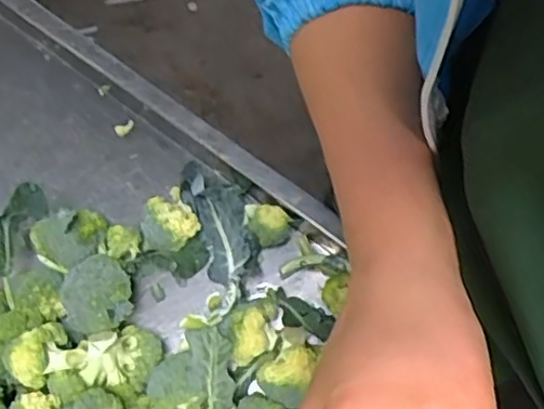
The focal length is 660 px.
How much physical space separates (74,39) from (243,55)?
96.0 cm

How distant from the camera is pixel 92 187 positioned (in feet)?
2.08

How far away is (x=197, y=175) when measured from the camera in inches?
22.62

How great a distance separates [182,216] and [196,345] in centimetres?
11.9

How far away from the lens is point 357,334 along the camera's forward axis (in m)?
0.26

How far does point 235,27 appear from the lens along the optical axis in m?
1.59

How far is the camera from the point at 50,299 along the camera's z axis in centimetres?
55.8

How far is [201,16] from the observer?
5.195 ft

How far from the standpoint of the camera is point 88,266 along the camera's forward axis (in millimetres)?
545

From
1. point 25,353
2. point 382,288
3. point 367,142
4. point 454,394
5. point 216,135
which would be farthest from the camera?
point 216,135

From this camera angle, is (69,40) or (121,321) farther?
(69,40)

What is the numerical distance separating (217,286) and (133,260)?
0.08 m

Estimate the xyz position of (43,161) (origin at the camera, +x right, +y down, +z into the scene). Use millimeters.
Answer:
(-225, -42, 641)

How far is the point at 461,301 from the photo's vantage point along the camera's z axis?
26.7 centimetres

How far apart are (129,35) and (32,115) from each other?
0.97 meters

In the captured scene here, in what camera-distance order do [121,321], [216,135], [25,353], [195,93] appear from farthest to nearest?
[195,93] → [216,135] → [121,321] → [25,353]

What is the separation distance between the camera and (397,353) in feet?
0.82

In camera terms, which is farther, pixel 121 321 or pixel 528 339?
pixel 121 321

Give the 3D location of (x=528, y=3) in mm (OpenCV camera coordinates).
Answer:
(78, -61, 208)

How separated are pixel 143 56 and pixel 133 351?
3.682ft

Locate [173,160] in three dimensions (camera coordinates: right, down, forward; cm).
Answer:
(-9.6, -4.3, 63.9)

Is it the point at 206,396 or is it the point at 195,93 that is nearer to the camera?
the point at 206,396

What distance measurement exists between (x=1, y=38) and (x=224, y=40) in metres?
0.93
